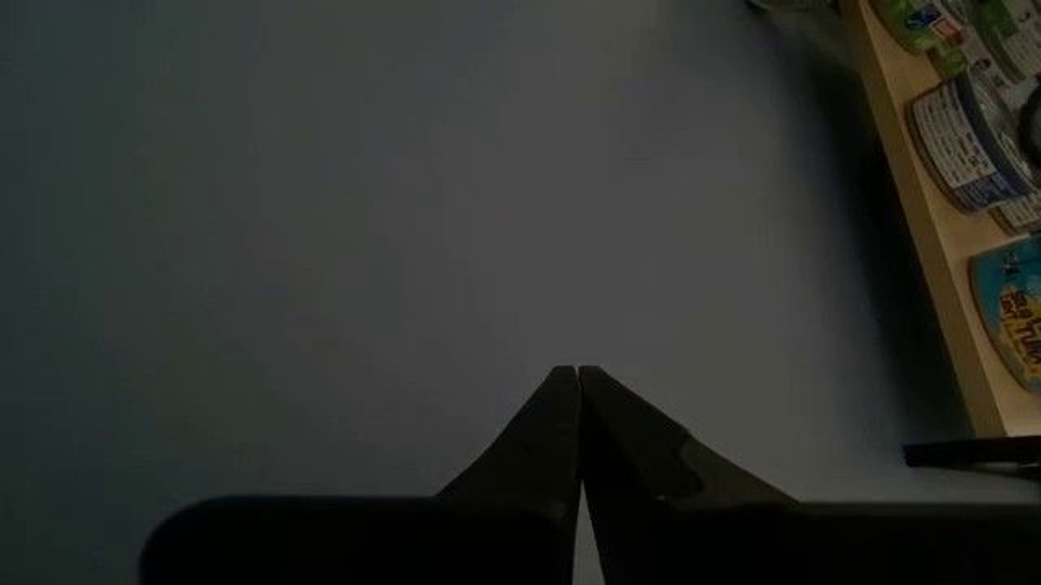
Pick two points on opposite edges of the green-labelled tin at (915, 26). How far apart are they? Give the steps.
Real span ≈ 5.2 cm
Endpoints: (887, 26), (963, 26)
Span in the image = 963 - 887 = 76 px
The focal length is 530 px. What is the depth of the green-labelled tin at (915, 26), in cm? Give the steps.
Distance from the camera = focal length * real span / span in the image = 530 * 5.2 / 76 = 36.3 cm
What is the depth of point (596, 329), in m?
0.184
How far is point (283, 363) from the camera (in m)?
0.125
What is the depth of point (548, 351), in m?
0.169
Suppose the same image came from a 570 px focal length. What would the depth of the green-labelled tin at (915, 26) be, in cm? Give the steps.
Distance from the camera = focal length * real span / span in the image = 570 * 5.2 / 76 = 39.0 cm
